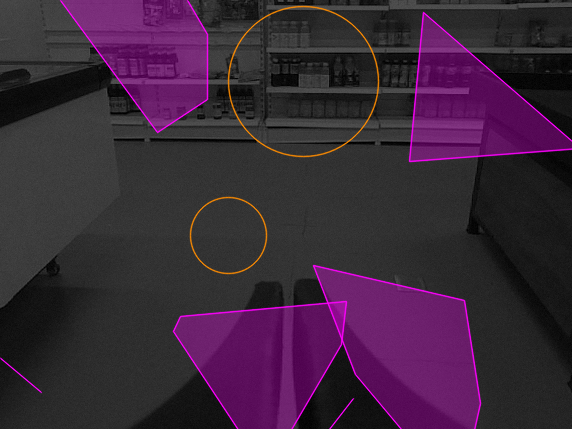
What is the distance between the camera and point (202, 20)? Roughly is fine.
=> From where the picture was taken, point (202, 20) is about 393 cm away.
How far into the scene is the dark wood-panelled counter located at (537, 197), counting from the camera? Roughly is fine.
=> Seen from the camera, the dark wood-panelled counter located at (537, 197) lies at a depth of 166 cm.
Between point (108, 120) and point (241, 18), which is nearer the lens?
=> Between point (241, 18) and point (108, 120), the lens is nearest to point (108, 120).
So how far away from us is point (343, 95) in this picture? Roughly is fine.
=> The camera's distance to point (343, 95) comes out to 397 cm.
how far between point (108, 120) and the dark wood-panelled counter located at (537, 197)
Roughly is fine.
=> distance from point (108, 120) to the dark wood-panelled counter located at (537, 197) is roughly 151 cm
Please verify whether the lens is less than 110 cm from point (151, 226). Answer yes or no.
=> no
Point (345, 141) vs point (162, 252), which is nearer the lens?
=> Of point (345, 141) and point (162, 252), the shallower in depth is point (162, 252).
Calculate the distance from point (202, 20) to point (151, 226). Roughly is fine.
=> Point (151, 226) lies at a distance from point (202, 20) of about 216 cm.
